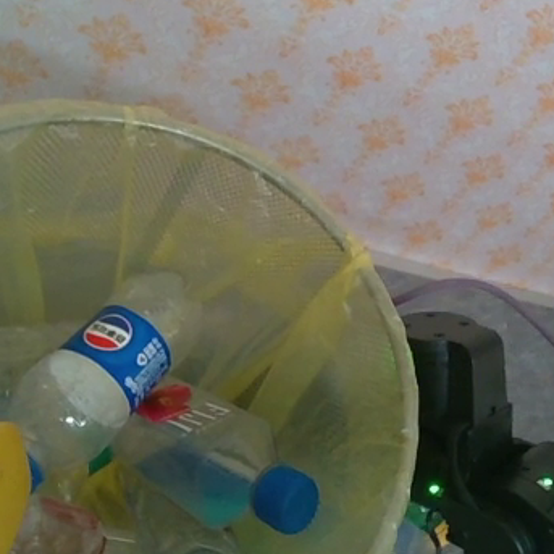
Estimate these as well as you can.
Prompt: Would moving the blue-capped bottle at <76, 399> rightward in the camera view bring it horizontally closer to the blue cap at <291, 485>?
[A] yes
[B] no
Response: A

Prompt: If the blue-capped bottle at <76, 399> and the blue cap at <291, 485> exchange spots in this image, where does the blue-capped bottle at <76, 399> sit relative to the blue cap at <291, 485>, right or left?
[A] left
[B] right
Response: B

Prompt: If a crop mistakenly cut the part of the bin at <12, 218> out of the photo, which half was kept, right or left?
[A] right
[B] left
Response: A

